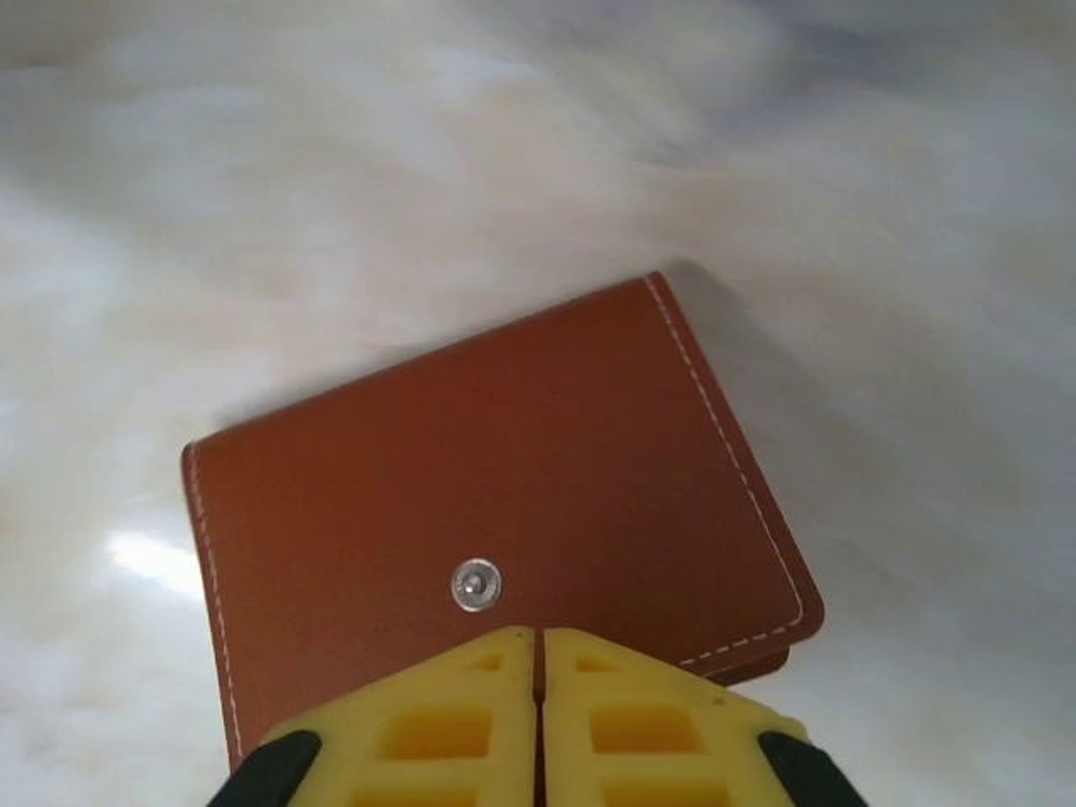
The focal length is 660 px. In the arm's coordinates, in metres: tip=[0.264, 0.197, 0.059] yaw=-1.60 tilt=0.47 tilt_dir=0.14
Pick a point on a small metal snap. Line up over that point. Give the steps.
Small metal snap: at (476, 580)
Going straight down, the gripper lands at: (550, 625)
Offset right in the picture ≈ -0.012 m
Offset up in the picture ≈ 0.007 m
Picture right, in the arm's axes = (cos(yaw), sin(yaw)) = (cos(-1.60), sin(-1.60)) = (-0.029, -1.000)
Picture up, in the arm's axes = (-sin(yaw), cos(yaw)) = (1.000, -0.029)
Move = offset right × picture right + offset up × picture up = -0.012 × (-0.029, -1.000) + 0.007 × (1.000, -0.029) = (0.007, 0.012) m
Goal = tip + move = (0.264, 0.197) + (0.007, 0.012) = (0.271, 0.209) m
Distance to move = √(0.007² + 0.012²) = 0.014 m
Lined up to begin with (within 0.02 m)? 0.014 < 0.02, so yes
